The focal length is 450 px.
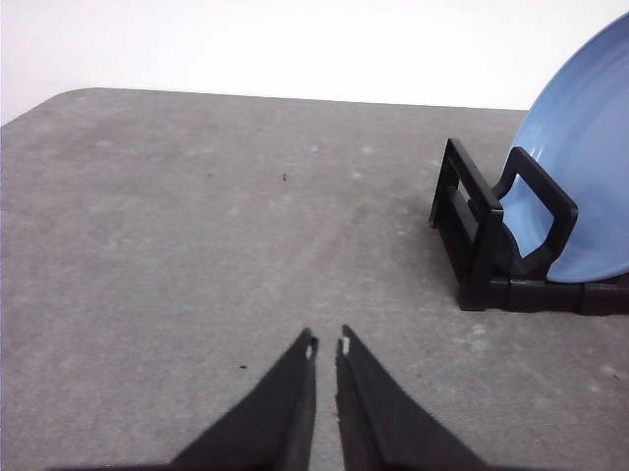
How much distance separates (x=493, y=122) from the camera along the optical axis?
65.5 cm

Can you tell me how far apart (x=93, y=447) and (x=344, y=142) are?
0.429 meters

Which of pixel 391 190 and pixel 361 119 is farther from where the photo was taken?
pixel 361 119

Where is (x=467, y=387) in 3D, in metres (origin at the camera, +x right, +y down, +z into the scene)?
(0.079, 0.086, 0.253)

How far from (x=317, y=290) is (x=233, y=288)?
59 mm

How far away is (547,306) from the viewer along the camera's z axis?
30.9 cm

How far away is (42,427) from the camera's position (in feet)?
0.717

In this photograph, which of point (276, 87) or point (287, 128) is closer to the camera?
point (287, 128)

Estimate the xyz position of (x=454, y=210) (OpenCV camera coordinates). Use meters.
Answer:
(0.099, -0.019, 0.347)

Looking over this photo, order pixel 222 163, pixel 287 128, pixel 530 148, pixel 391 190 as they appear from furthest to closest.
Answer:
1. pixel 287 128
2. pixel 222 163
3. pixel 391 190
4. pixel 530 148

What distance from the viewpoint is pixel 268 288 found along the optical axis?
31.5cm

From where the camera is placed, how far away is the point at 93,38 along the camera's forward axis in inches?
25.80

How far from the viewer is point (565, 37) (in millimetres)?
651

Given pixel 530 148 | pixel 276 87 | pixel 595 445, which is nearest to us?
pixel 595 445

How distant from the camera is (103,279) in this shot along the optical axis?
315mm

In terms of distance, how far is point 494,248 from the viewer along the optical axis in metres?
0.282

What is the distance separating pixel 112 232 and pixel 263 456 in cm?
33.9

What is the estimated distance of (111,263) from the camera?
0.329 metres

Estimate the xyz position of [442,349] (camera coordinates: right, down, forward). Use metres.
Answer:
(0.071, 0.071, 0.276)

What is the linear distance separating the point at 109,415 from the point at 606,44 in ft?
1.355

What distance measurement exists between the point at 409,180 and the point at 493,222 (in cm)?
21.3

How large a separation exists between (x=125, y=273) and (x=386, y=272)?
19.1 cm

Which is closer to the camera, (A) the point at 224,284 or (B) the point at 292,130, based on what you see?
(A) the point at 224,284
